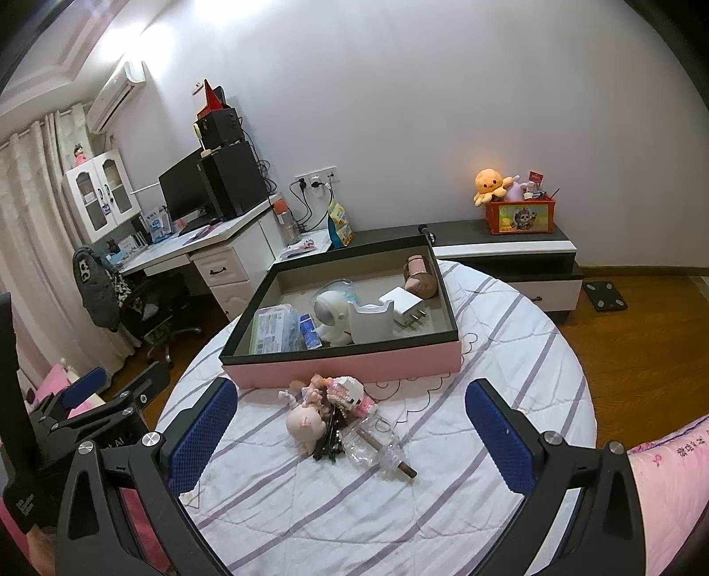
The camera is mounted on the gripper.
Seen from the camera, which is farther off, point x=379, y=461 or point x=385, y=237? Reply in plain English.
The farther one is point x=385, y=237.
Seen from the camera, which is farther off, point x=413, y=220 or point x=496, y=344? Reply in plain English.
The farther one is point x=413, y=220.
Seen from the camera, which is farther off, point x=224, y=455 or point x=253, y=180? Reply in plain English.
The farther one is point x=253, y=180.
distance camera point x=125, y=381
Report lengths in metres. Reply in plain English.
Close to 1.6 meters.
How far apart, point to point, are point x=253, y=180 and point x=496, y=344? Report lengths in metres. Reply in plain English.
roughly 1.4 meters
